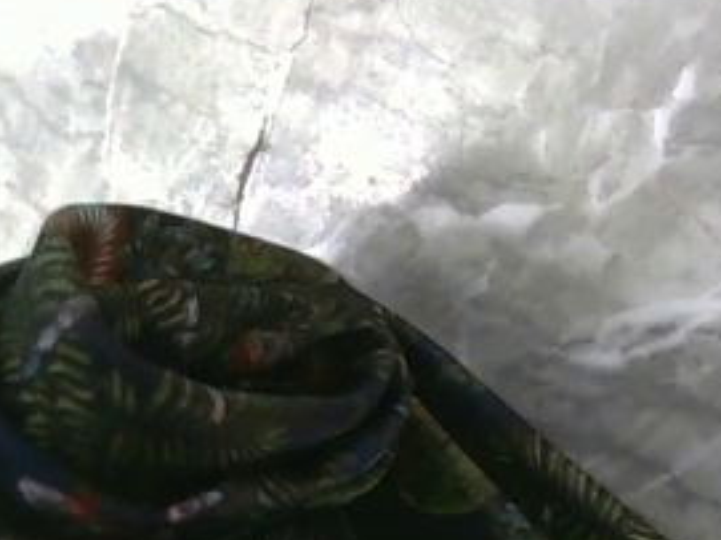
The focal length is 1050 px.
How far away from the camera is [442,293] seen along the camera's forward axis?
142 mm

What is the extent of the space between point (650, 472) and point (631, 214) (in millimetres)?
32

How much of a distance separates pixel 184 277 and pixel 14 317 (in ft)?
0.073

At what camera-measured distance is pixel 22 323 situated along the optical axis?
0.335 ft

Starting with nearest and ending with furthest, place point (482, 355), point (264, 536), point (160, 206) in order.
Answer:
point (264, 536) < point (482, 355) < point (160, 206)

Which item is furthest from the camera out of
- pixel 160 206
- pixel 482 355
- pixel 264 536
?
pixel 160 206

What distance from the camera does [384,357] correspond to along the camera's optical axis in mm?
132

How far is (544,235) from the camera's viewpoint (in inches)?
5.21

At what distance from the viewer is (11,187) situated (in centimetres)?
19.3

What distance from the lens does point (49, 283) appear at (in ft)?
0.341

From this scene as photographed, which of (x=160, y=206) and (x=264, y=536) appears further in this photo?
(x=160, y=206)

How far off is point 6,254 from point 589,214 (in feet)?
0.383

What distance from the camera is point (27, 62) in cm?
18.5

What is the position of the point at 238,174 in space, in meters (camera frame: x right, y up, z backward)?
(-0.019, 0.014, -0.160)

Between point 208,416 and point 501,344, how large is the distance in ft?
0.151

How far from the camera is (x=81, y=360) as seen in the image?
98 millimetres

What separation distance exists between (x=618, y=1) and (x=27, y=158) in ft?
0.366

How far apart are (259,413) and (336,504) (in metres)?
0.021

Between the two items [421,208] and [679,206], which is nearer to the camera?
[679,206]

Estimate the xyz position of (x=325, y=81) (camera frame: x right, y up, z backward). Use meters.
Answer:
(-0.005, 0.026, -0.149)

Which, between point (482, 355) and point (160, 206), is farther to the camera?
point (160, 206)

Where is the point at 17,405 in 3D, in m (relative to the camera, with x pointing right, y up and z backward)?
(-0.033, -0.013, -0.100)

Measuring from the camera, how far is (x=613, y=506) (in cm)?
12.7
